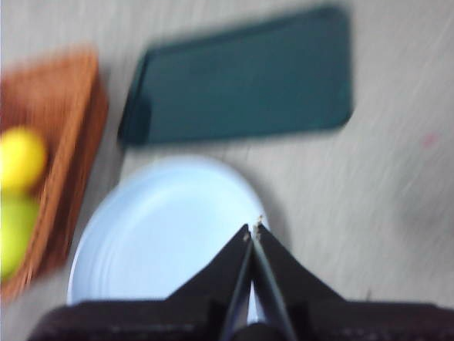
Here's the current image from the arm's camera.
(1) If one sentence says the lemon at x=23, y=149 is not left of centre and another says the lemon is not right of centre, which sentence is correct, the second or the first?
Solution: the second
(2) Which way should the camera turn, right or left, for the lemon to still be visible after whatever is at the centre of the current view has left the frame?
Solution: left
